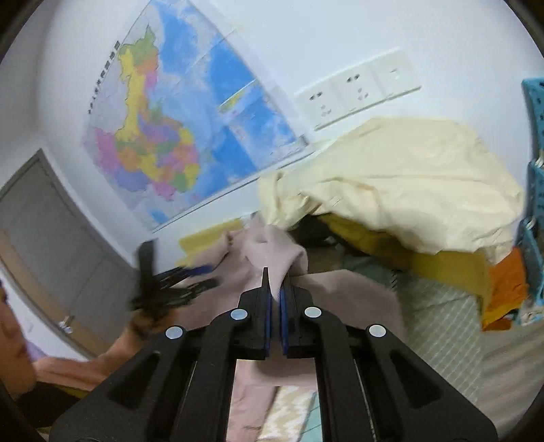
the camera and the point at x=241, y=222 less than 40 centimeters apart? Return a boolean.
False
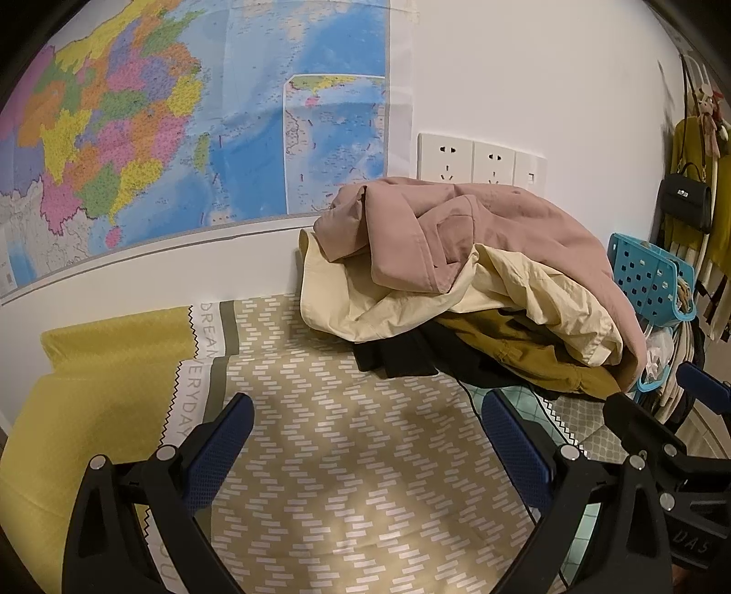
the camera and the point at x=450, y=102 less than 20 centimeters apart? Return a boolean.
False
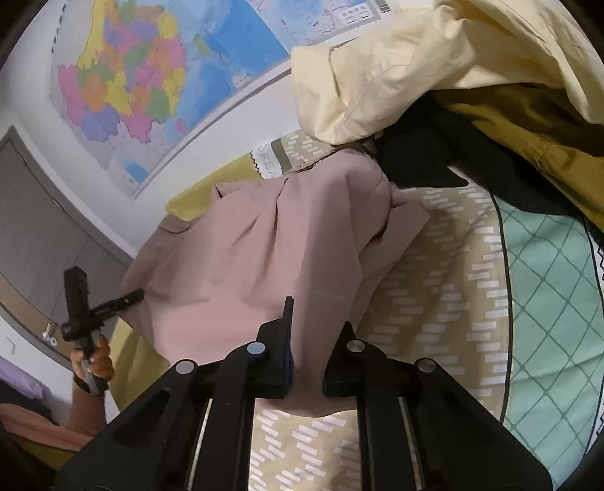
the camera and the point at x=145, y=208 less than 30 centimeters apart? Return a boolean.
False
